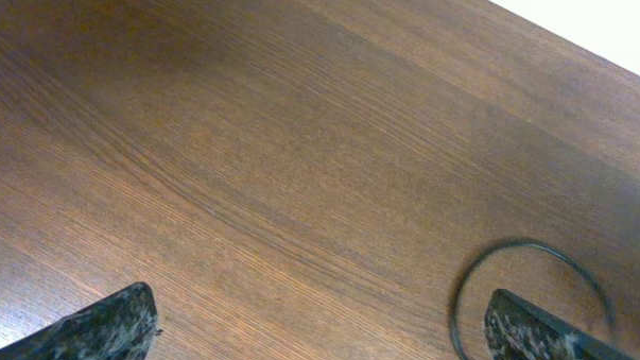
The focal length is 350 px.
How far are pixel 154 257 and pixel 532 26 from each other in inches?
20.84

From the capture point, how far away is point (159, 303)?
0.31 meters

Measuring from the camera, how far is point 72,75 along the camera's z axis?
0.37 meters

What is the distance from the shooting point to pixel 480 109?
1.316 feet

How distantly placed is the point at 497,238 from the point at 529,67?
229 mm

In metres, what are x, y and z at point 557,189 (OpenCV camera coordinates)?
(0.268, 0.011, 0.379)

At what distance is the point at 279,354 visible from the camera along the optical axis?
0.996 feet

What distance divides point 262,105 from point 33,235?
0.804 ft

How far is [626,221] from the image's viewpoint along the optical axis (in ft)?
1.23

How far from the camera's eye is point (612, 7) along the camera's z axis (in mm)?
390

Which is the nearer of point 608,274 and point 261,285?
point 261,285

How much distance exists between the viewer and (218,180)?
0.35 m

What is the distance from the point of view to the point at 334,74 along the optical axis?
39.7cm

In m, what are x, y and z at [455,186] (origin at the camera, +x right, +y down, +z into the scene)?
(0.147, 0.007, 0.368)

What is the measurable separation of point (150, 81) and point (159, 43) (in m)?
0.05

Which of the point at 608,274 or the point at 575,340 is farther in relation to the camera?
the point at 608,274

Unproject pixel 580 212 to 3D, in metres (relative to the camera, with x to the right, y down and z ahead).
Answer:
(0.289, 0.037, 0.372)

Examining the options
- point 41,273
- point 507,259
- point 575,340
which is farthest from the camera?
point 507,259

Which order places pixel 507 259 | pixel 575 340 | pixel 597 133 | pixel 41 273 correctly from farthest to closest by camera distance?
pixel 597 133, pixel 507 259, pixel 41 273, pixel 575 340

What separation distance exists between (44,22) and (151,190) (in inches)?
9.17

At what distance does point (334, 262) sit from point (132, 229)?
0.634 feet

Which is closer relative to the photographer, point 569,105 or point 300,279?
point 300,279

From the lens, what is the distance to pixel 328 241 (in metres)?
0.34
